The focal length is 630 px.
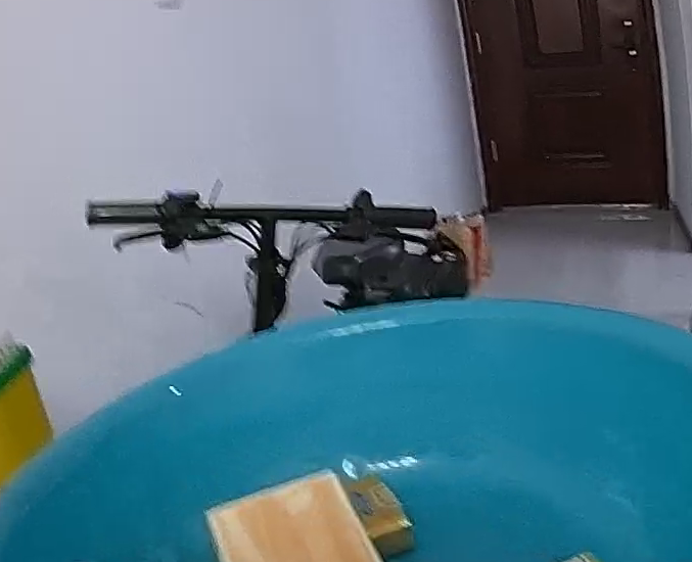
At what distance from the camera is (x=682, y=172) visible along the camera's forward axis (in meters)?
3.160

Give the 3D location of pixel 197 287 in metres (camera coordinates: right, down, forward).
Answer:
(-0.319, 0.009, 1.336)

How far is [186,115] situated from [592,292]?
78.29 inches

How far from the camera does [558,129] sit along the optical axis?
377.4 cm

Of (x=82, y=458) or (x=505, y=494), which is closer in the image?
(x=82, y=458)

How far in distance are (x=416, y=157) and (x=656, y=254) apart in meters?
1.343

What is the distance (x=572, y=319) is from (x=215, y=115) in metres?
1.238

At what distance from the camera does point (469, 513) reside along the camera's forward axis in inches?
12.49

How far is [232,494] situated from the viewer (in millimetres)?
335

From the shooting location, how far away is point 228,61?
57.29 inches

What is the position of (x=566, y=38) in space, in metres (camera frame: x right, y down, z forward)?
(1.331, -1.561, 3.559)

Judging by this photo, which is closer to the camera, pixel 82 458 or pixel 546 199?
pixel 82 458

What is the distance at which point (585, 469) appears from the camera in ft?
0.976

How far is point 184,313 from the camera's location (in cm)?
128.2

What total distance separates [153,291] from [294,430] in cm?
91.3

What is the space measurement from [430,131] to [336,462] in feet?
9.168

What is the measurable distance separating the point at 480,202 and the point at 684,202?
1.287 meters

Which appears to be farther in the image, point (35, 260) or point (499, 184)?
point (499, 184)

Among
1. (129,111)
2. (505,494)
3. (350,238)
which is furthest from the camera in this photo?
(129,111)

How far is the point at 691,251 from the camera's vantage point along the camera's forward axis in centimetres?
291.3

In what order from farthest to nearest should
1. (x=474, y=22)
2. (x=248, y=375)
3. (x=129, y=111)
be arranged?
(x=474, y=22), (x=129, y=111), (x=248, y=375)

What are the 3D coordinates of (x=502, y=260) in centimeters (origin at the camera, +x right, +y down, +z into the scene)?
(81.8, -12.2, 325.2)

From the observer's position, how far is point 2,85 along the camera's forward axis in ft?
2.824
